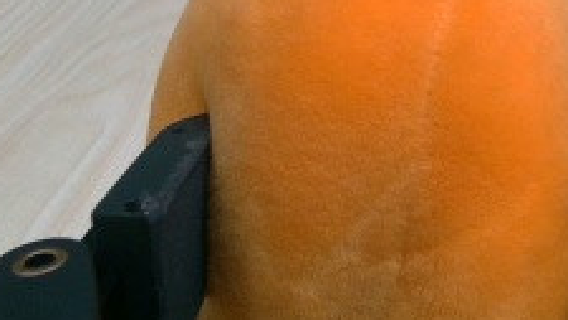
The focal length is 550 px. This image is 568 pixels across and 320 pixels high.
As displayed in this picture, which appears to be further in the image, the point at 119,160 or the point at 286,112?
the point at 119,160

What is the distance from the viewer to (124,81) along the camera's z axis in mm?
229

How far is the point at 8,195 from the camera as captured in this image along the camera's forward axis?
19.7 centimetres

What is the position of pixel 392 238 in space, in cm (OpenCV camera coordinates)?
(1.5, 1.0, 7.3)

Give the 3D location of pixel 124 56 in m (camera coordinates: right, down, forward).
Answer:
(-0.067, -0.044, 0.238)

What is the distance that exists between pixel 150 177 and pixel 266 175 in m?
0.02

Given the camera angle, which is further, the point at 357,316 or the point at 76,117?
the point at 76,117

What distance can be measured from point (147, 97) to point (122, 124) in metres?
0.02

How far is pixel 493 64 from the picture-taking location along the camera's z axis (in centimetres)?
7.2

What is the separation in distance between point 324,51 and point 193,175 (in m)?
0.03

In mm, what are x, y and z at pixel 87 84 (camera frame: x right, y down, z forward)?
(-79, -31, 228)

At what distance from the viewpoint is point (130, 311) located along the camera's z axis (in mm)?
73

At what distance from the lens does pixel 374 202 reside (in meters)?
0.07

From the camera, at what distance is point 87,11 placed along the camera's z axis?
25.6 cm

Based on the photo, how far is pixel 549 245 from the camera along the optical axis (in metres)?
0.07

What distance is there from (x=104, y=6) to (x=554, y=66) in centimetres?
22.8

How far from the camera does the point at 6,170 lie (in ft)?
0.67

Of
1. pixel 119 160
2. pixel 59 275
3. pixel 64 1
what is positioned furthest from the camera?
pixel 64 1

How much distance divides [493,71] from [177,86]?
5.4cm

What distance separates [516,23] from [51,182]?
17.1 centimetres

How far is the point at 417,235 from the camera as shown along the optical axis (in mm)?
72

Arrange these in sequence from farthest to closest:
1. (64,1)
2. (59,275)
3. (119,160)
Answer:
(64,1) > (119,160) > (59,275)
